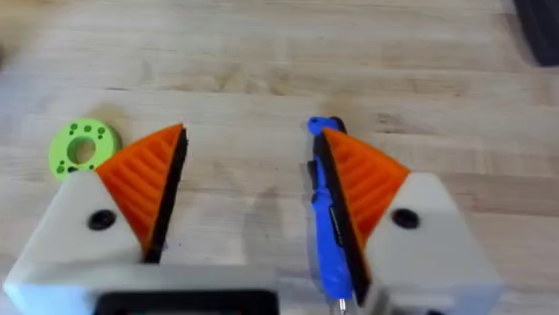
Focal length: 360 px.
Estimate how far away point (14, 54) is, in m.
0.547
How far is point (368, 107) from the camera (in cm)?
47.6
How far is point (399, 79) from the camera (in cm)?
48.5
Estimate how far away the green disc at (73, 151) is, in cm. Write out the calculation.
Real size: about 9.2 cm
Edges: (50, 169), (109, 124)
Size in the image = sqrt((109 - 50)^2 + (169 - 124)^2) = 74 px
Depth = focal length * real size / size in the image = 360 * 9.2 / 74 = 44.8 cm
